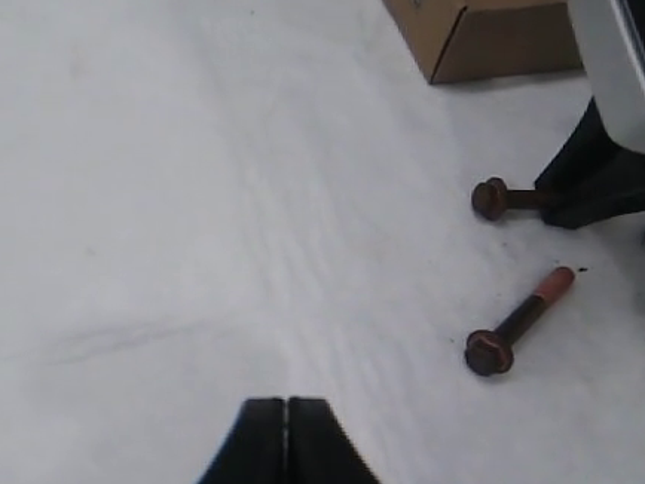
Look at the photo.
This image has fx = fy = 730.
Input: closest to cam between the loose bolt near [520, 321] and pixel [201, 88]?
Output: The loose bolt near [520, 321]
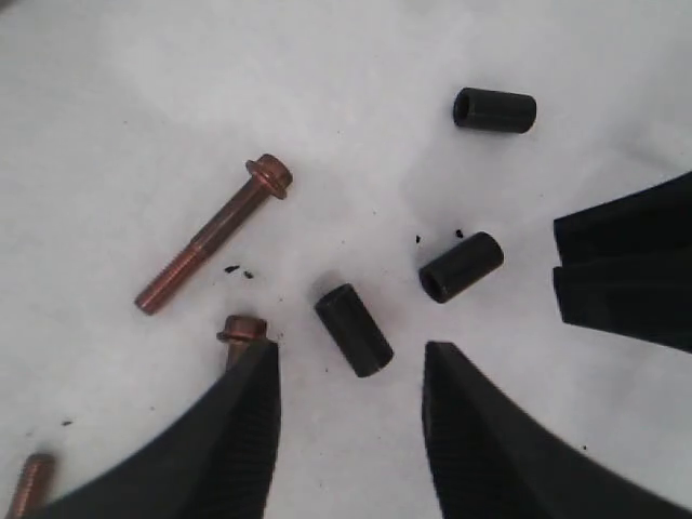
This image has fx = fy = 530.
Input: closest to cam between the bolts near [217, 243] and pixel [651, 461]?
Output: The bolts near [217, 243]
